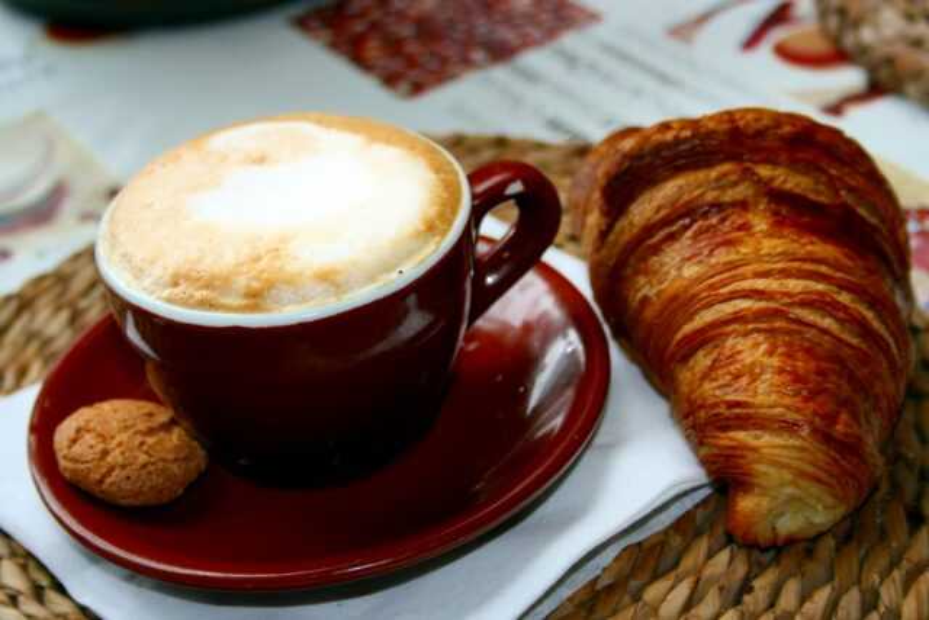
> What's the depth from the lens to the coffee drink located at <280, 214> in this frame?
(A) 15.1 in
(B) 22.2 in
(A) 15.1 in
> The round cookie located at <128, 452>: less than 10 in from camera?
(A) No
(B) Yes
(A) No
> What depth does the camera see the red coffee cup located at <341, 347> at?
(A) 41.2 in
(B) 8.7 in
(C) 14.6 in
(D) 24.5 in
(C) 14.6 in
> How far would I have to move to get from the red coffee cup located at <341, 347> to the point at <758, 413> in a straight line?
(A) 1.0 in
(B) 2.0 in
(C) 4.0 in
(C) 4.0 in
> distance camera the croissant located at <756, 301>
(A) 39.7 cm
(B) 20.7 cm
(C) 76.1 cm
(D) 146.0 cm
(A) 39.7 cm
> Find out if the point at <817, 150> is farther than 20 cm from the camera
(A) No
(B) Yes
(B) Yes
